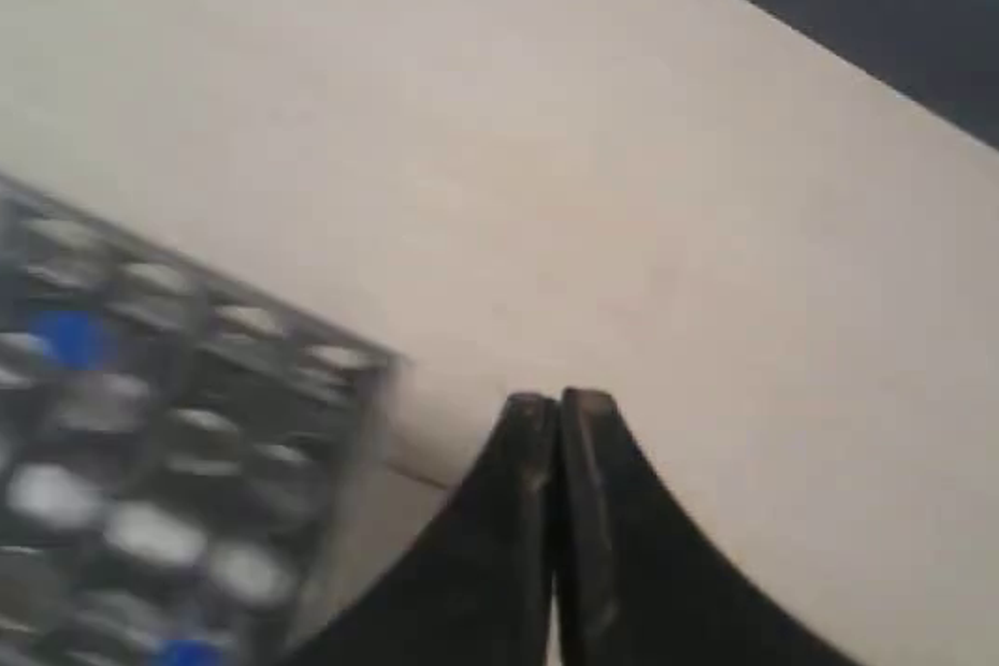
- How far must the fingertips go to be at the blurred rack at <289, 384> (meters)? Roughly is fine.
= 0.16
